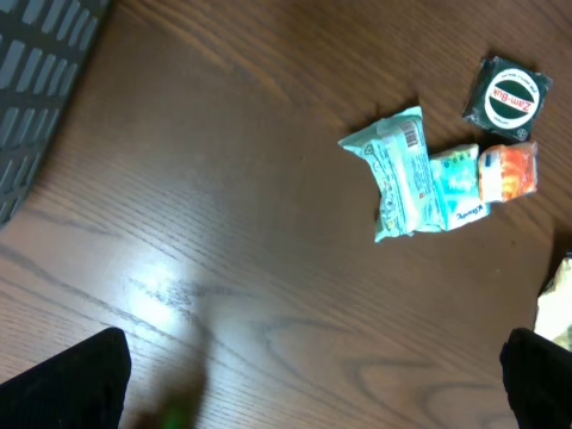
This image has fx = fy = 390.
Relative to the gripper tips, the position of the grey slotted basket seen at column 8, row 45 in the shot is higher.
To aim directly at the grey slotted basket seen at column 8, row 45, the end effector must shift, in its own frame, up.
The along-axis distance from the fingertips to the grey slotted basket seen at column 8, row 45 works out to 14.7 centimeters.
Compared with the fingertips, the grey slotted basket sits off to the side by 15.8 centimeters left.
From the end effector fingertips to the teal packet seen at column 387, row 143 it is 27.7 centimeters.
